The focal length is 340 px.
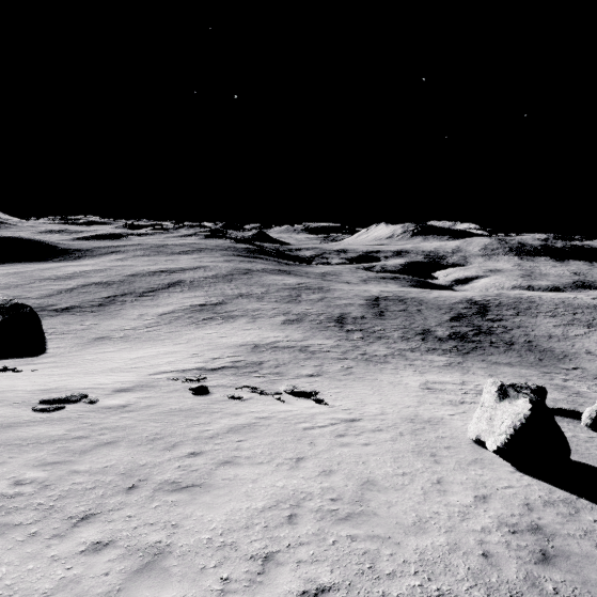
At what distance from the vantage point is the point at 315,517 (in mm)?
7731

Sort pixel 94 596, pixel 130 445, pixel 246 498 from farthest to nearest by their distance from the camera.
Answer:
pixel 130 445 → pixel 246 498 → pixel 94 596

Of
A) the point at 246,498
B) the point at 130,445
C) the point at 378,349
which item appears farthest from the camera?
the point at 378,349

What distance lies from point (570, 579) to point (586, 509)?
333cm

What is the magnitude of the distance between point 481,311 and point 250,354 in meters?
47.3

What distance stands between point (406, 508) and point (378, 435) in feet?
15.4

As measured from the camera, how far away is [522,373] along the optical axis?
117ft

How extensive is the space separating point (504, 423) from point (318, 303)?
48.3 meters

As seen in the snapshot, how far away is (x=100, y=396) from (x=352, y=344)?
27.4 m

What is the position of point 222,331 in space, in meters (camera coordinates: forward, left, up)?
(41.25, 9.36, -4.20)

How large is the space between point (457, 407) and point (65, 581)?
1894cm

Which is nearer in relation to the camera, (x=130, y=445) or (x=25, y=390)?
(x=130, y=445)

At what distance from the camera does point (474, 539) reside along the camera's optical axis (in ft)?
24.6

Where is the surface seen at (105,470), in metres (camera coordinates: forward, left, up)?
(8.95, 5.35, -4.78)

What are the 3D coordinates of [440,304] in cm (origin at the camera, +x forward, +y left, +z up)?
(6363, -2566, -144)

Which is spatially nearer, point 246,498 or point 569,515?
point 246,498

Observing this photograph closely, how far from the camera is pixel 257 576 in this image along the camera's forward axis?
5942mm

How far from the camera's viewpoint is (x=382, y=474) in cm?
995

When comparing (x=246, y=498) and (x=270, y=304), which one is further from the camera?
(x=270, y=304)

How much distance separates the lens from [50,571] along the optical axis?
5545 millimetres

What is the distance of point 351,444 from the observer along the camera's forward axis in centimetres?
1195

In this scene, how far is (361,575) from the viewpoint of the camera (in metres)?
6.23

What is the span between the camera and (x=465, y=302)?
66.0 m
